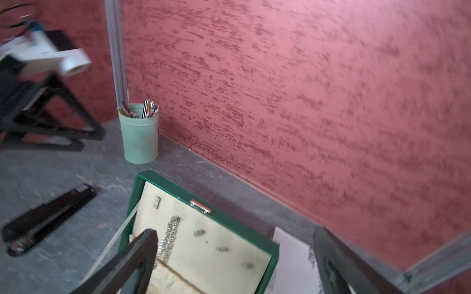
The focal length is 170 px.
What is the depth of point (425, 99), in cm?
34.3
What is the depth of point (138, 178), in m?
0.259
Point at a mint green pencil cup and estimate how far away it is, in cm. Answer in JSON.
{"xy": [140, 137], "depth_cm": 50.4}
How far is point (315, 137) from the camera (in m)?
0.467
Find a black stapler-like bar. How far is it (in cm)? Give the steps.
Location: (48, 218)
Endpoints: (40, 204), (56, 229)
Apparent size = sqrt((56 - 40)^2 + (229 - 204)^2) = 30 px
Actual size ≈ 6.1 cm
Depth = focal length * actual size / apparent size = 170 * 6.1 / 30 = 34.6 cm
